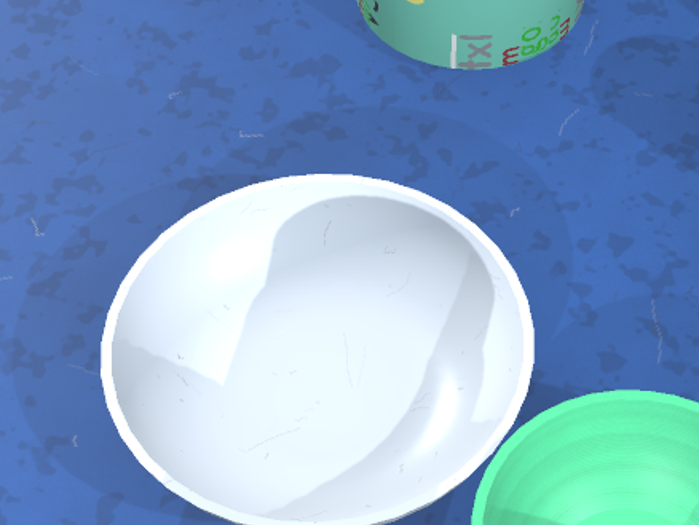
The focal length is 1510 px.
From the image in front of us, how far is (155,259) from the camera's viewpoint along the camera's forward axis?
0.459 meters

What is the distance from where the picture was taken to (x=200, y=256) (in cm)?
47.1

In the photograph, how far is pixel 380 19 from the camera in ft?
1.764

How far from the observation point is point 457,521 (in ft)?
1.419

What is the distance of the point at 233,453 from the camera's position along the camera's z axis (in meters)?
0.444

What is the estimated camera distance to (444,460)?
0.431 m

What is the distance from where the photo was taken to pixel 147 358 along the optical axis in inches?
17.79

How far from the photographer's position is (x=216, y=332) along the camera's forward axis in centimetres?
46.9

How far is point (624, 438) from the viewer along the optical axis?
42.5cm
